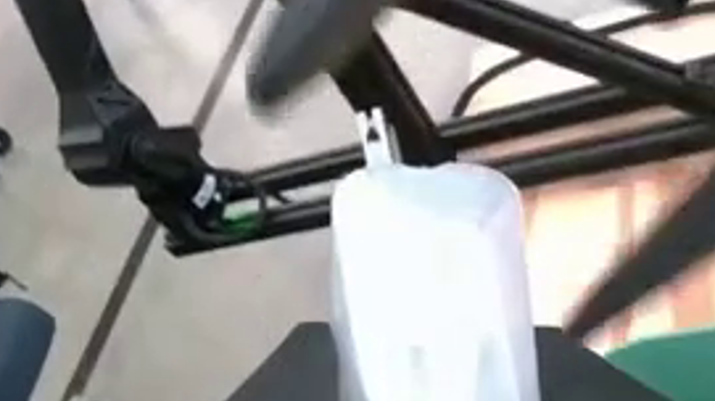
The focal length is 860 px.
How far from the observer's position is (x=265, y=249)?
226.1 centimetres

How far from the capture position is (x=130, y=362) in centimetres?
223.0

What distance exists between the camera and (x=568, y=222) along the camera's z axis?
593 mm

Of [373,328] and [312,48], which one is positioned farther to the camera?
[312,48]

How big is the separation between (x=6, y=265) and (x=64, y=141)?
2461mm

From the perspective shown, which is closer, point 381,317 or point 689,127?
point 381,317

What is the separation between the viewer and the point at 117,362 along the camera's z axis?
88.77 inches

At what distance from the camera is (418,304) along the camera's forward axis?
89 mm

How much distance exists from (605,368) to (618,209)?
51.0 centimetres

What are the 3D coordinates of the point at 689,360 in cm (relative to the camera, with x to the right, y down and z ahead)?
(14.0, 6.7, 36.1)

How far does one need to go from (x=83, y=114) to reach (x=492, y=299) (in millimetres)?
607

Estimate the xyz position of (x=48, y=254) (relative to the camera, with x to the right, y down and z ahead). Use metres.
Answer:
(-1.023, 0.179, 2.827)

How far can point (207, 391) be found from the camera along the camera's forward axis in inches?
79.58

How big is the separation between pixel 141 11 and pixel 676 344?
3.683 metres

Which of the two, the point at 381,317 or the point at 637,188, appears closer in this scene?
the point at 381,317

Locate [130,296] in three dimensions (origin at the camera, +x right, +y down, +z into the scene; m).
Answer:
(-0.646, 0.274, 2.433)

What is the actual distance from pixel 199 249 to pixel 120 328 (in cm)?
166.5

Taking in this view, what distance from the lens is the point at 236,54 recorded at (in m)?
3.052

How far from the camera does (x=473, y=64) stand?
76.2cm

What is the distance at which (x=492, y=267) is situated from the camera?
0.092 m

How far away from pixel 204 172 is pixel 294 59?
63.9 cm

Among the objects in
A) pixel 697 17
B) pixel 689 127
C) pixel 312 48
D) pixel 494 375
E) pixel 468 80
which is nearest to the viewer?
pixel 494 375

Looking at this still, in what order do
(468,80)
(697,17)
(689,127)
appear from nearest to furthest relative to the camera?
(689,127) < (697,17) < (468,80)
